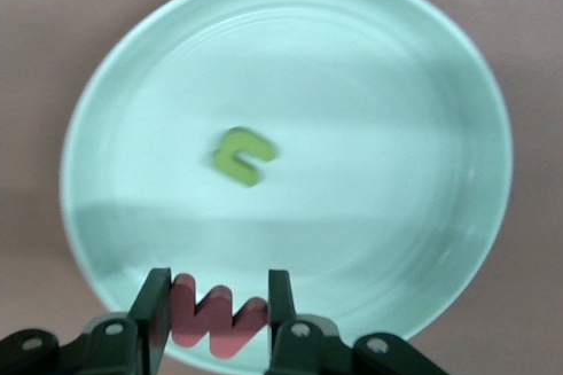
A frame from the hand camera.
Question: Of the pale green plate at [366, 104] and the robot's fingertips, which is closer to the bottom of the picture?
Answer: The robot's fingertips

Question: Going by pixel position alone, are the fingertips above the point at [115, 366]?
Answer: Yes

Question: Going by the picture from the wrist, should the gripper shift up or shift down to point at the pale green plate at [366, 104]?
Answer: Up

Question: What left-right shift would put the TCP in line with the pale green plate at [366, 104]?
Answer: 2.6 inches to the right

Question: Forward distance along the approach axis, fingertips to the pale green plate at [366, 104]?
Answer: Around 2.0 inches

